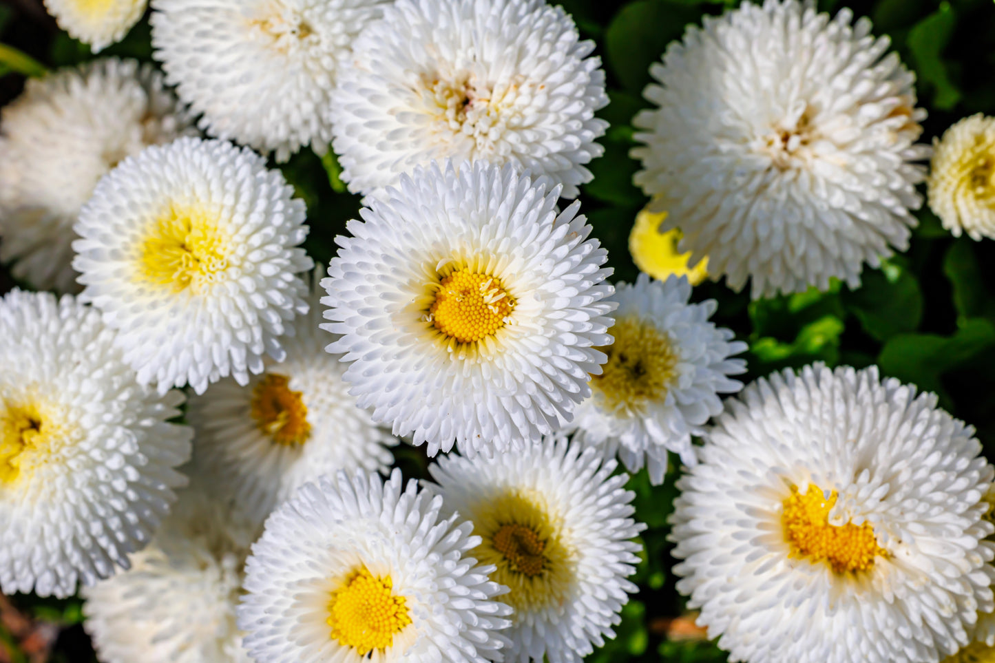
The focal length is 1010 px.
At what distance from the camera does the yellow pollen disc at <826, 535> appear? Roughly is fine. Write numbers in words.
Thirteen centimetres
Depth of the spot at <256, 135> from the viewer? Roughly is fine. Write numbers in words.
Fifteen centimetres
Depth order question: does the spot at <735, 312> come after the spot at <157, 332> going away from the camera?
Yes
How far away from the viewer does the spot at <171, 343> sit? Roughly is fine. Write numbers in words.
Thirteen centimetres
